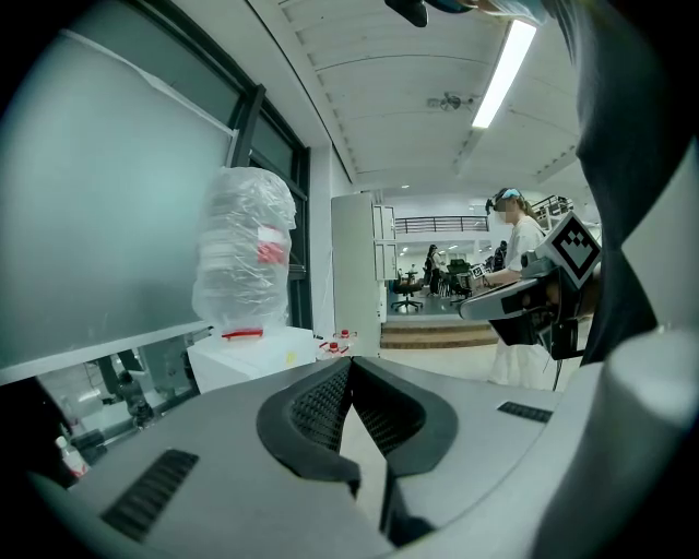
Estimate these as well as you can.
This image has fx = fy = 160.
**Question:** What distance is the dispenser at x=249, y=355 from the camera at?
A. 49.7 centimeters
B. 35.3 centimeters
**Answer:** B.

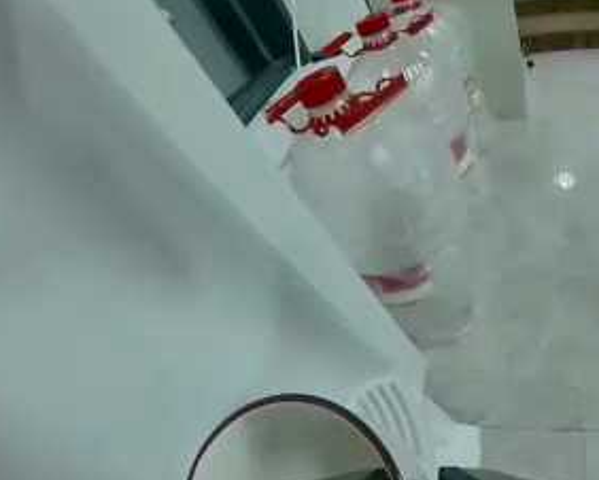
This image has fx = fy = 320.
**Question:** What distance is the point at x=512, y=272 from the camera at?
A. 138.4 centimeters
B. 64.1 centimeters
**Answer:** B.

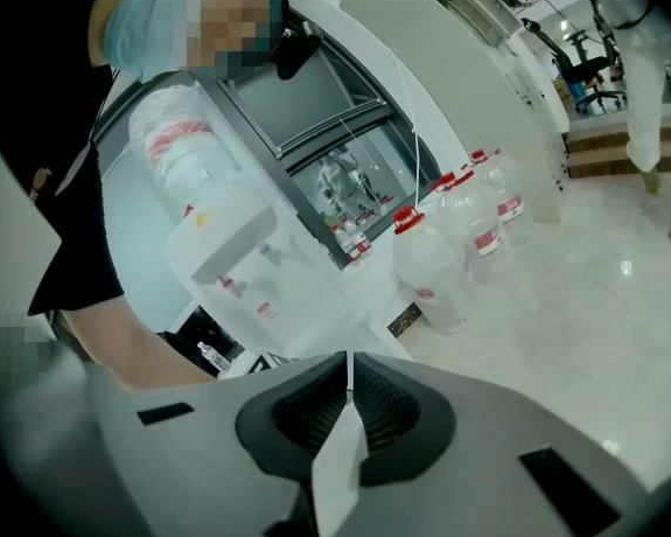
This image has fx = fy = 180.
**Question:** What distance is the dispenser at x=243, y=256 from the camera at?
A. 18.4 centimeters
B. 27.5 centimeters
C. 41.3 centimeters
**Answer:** C.

